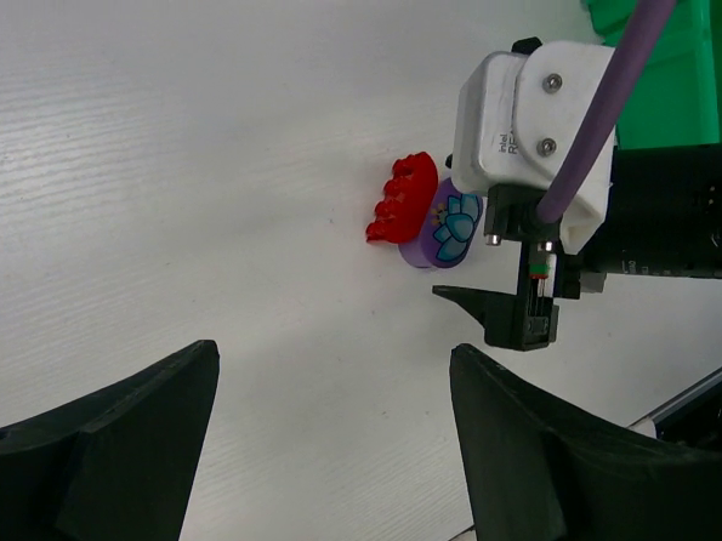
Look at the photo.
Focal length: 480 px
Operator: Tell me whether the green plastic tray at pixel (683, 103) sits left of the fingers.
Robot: no
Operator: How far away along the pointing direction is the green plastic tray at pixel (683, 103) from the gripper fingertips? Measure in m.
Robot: 0.246 m
